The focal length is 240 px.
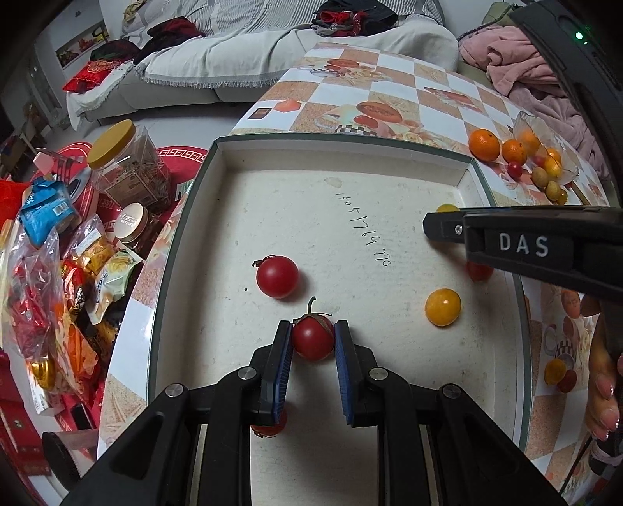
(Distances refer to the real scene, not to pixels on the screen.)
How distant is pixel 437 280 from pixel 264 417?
5.19 inches

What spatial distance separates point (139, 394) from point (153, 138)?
5.077ft

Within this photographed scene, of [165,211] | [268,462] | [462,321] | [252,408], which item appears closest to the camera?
[252,408]

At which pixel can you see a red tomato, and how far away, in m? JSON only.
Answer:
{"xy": [312, 338], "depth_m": 0.108}

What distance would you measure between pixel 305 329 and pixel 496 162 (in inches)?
11.21

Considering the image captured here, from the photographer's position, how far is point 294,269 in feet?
0.419

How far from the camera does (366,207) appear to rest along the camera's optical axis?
0.165m

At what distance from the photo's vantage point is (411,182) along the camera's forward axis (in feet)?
0.582

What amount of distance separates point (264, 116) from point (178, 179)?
321mm

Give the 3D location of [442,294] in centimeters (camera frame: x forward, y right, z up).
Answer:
(12.1, 7.3, -1.6)

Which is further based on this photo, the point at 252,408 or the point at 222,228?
the point at 222,228

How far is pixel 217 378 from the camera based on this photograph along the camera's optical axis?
118 mm

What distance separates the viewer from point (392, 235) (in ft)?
0.510

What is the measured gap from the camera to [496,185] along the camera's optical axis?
0.615ft

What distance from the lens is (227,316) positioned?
0.133 metres

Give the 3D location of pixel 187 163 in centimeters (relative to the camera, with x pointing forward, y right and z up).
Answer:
(45.4, -28.4, 23.1)

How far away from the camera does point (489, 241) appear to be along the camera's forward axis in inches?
2.49

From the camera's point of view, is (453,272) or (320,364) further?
(453,272)
